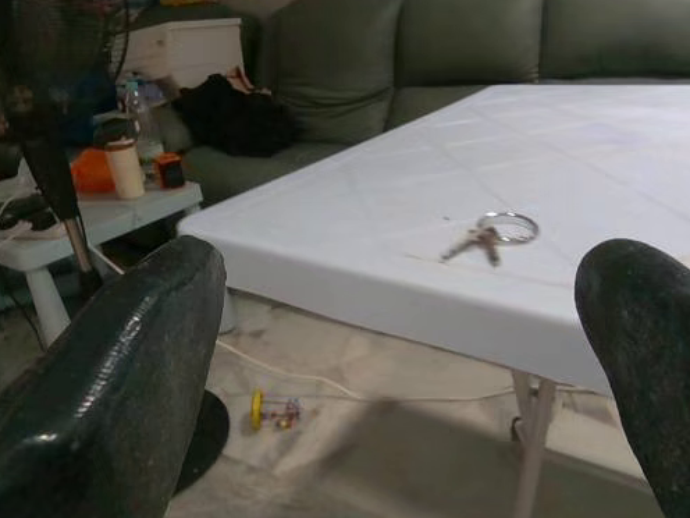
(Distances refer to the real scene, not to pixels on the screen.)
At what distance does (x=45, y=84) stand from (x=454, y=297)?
901 millimetres

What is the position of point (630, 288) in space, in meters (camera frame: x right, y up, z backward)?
(0.043, -0.004, -0.084)

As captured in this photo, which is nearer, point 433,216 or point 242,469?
point 433,216

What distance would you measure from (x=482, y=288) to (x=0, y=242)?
1296 mm

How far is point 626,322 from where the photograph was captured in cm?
8.5

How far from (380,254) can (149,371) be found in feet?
1.028

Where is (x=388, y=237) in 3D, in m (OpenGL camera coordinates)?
(0.031, 0.016, -0.401)

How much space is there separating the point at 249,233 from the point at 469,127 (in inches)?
15.59

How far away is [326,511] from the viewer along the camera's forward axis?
1085mm

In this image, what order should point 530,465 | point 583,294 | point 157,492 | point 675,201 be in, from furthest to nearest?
point 530,465 > point 675,201 > point 583,294 > point 157,492

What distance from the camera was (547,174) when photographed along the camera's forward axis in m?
0.509

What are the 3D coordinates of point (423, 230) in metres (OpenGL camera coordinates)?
(0.057, 0.021, -0.409)

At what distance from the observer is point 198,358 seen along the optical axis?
89 mm

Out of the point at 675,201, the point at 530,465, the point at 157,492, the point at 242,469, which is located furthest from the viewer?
the point at 242,469

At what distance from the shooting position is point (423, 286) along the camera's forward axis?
33.2 cm

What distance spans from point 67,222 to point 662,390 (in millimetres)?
1146

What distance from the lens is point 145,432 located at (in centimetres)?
6.8

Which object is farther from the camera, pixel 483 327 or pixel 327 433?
pixel 327 433

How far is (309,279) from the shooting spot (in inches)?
15.22

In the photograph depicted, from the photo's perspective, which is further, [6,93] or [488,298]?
[6,93]

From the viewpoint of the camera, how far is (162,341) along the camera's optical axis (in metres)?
0.073

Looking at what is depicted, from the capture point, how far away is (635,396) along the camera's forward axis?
8.4 cm

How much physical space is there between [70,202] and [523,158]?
84.4 cm
